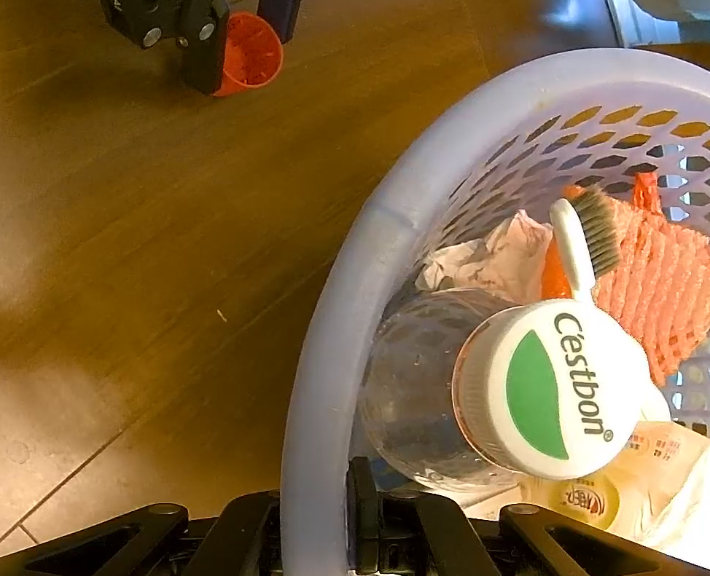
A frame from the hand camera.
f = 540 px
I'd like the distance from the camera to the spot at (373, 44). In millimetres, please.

329 mm

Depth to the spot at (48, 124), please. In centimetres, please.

20.1 cm

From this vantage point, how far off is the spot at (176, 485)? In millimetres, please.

251 mm

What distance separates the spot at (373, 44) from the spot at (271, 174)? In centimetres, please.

12.3 cm

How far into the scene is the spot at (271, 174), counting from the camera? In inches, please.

11.1 in

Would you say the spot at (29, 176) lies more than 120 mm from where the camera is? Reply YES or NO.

YES

